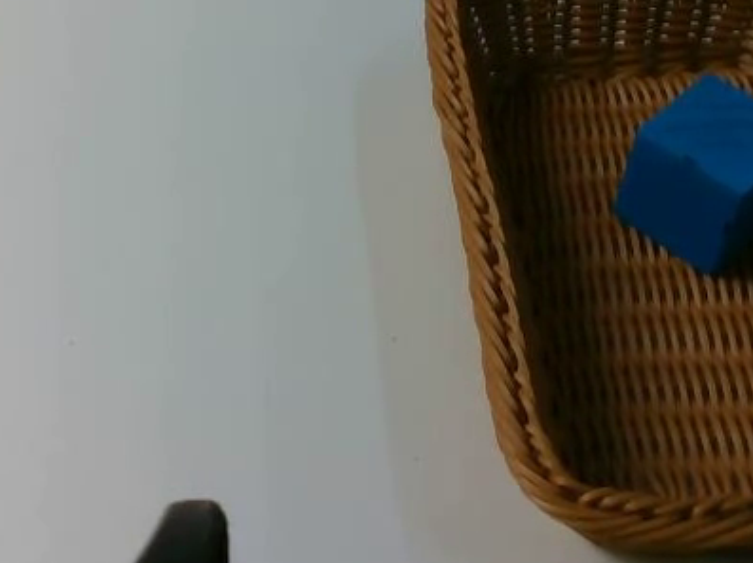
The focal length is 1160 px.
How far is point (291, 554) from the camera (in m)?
0.425
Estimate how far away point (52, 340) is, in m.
0.492
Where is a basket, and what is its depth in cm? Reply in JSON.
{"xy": [683, 412], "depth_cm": 44.9}
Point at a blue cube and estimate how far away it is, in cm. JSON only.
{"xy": [714, 162], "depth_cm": 46.0}
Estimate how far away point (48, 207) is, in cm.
54.2
